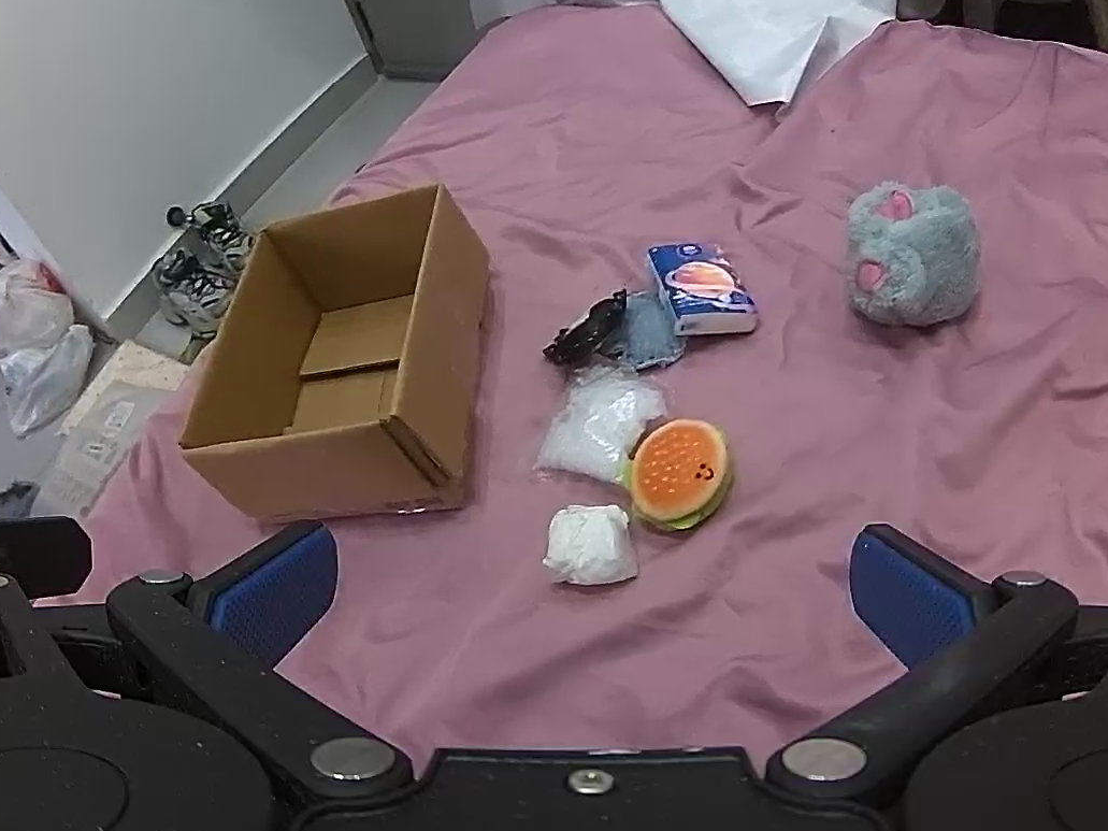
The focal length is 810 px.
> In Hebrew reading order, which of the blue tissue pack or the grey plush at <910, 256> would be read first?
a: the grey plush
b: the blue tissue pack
a
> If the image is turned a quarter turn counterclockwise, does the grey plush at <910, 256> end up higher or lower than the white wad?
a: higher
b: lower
a
